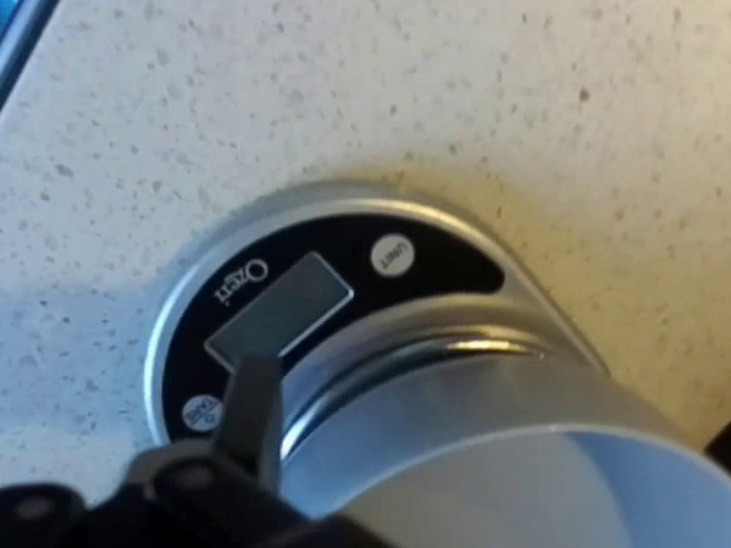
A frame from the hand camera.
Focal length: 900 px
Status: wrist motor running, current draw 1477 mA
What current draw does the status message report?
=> 1477 mA
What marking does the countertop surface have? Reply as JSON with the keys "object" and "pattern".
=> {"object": "countertop", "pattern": "speckled"}
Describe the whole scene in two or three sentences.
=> A digital Ozeri scale with a black control panel sits on a pale counter. A whitish open container is on or above it, hiding part of the scale. Dark gripper parts reach in from the bottom left.
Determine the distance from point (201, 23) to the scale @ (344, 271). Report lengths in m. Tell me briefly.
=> About 0.095 metres apart.
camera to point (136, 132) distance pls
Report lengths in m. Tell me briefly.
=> Looks like 0.300 metres.
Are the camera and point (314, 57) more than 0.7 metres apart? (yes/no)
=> No.
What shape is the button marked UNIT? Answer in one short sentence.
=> The button is round.
